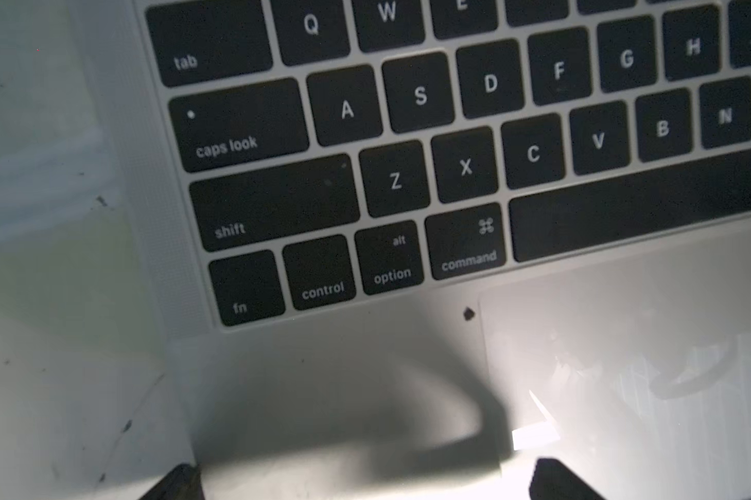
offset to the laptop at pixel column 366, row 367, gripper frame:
left 0 centimetres, up 2 centimetres, forward 1 centimetre
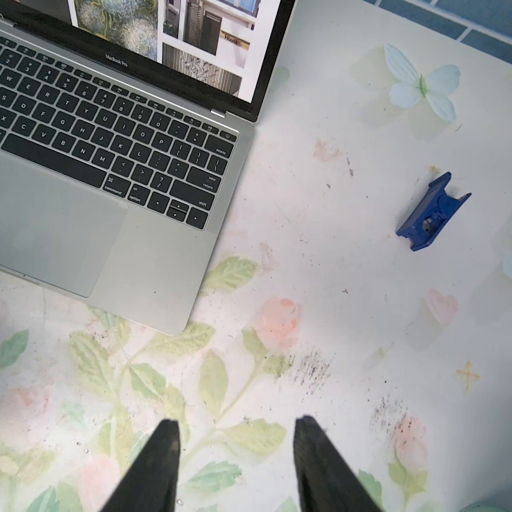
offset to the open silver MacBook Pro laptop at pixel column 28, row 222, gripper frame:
left 18 centimetres, up 0 centimetres, forward 18 centimetres
